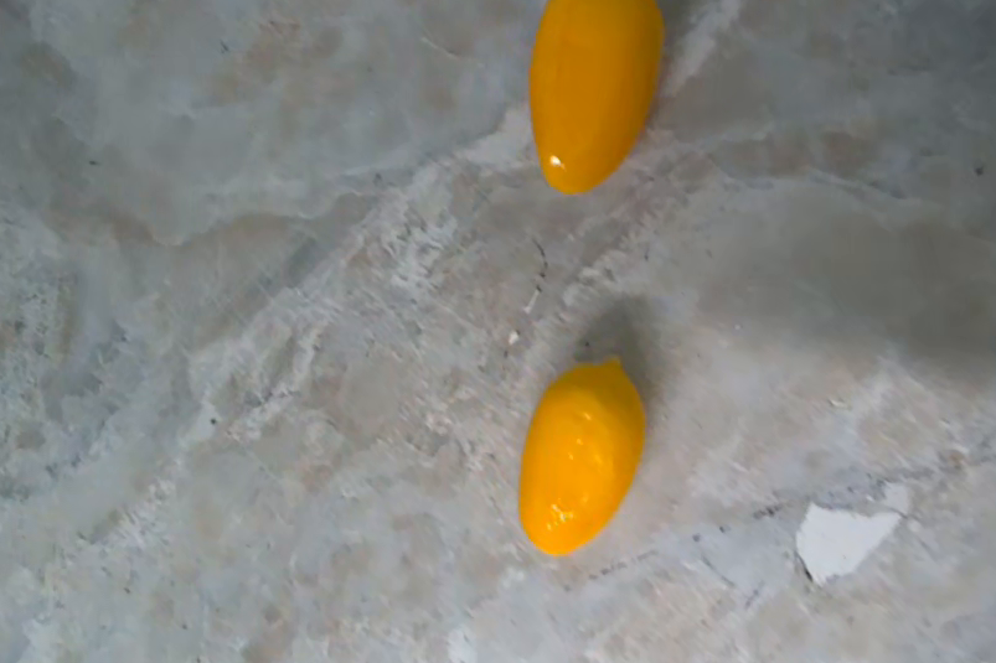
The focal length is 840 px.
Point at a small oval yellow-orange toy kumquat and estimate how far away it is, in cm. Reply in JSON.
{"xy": [581, 456], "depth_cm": 15.9}
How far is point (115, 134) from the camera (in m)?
0.20
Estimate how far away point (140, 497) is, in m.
0.21
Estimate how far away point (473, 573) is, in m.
0.19
